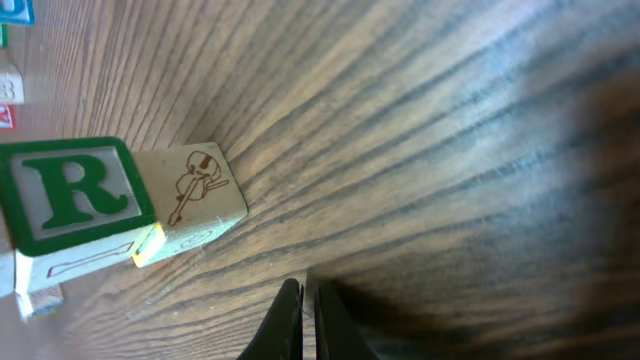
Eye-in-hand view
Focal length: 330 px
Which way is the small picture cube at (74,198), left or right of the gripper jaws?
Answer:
Left.
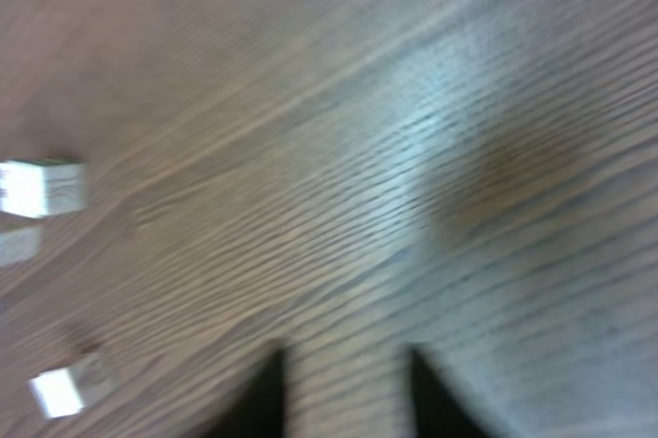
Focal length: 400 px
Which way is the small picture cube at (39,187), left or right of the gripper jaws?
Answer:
Left.
